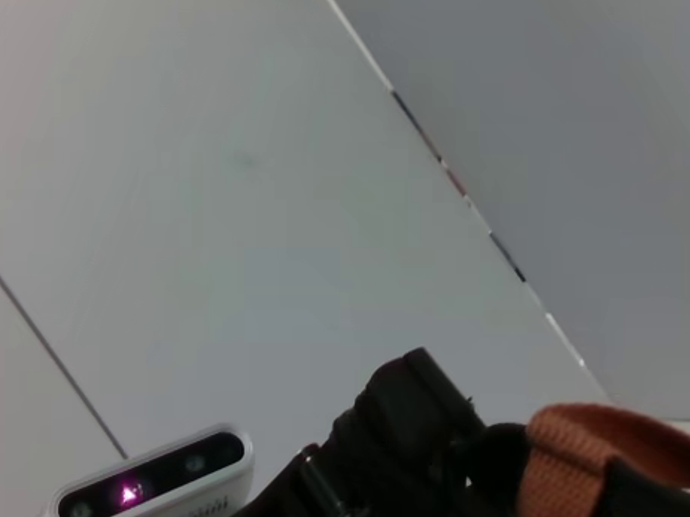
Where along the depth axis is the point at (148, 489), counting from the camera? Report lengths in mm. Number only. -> 308
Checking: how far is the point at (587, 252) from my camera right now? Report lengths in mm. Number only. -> 777
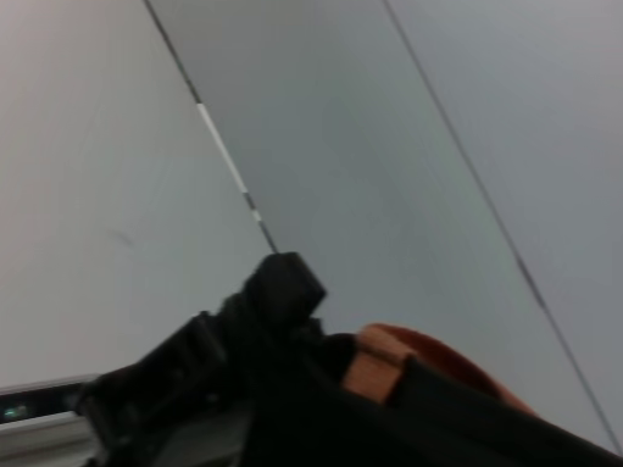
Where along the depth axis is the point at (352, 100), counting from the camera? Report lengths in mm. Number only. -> 731
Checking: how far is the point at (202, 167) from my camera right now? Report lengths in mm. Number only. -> 961
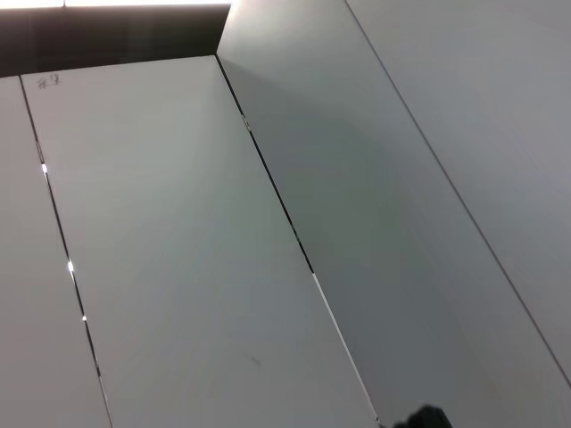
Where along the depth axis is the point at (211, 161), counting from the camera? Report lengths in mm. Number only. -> 1074
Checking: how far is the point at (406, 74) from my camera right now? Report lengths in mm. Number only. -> 718
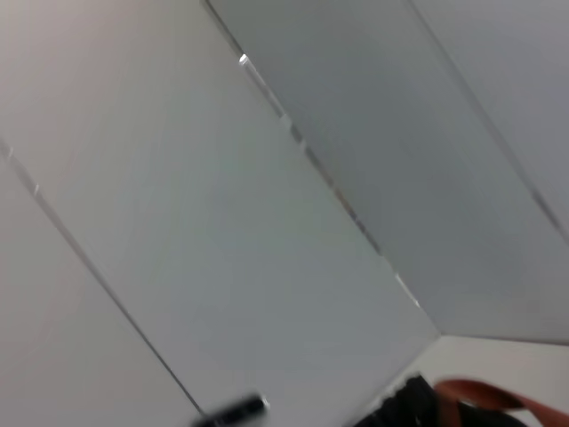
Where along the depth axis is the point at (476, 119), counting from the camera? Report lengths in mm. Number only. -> 595
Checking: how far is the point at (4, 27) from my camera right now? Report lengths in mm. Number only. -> 857
